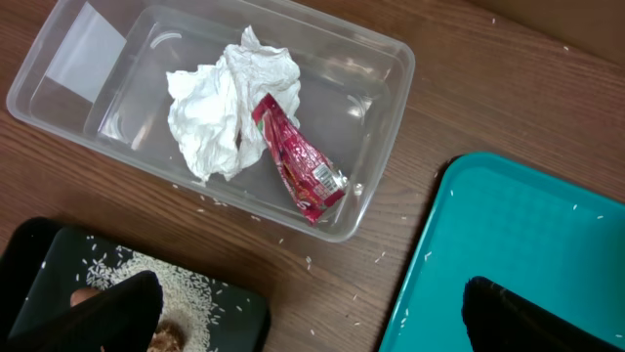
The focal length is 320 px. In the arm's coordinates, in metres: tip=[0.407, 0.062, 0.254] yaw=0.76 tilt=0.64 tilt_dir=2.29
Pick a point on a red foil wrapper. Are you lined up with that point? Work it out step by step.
Red foil wrapper: at (315, 182)
Going straight down, the gripper lands at: (306, 251)
Error right in the image ~ 0.009 m
Error up in the image ~ 0.074 m
Image right, in the arm's axes = (cos(yaw), sin(yaw)) = (cos(0.76), sin(0.76)) = (0.725, 0.689)
Image up, in the arm's axes = (-sin(yaw), cos(yaw)) = (-0.689, 0.725)
Move = error right * image right + error up * image up = 0.009 * (0.725, 0.689) + 0.074 * (-0.689, 0.725) = (-0.044, 0.060) m
New position = tip + move = (0.407, 0.062) + (-0.044, 0.060) = (0.363, 0.122) m
Length of the move = sqrt((-0.044)**2 + 0.060**2) = 0.074 m
Lined up (within 0.02 m)? 0.074 >= 0.02, so no
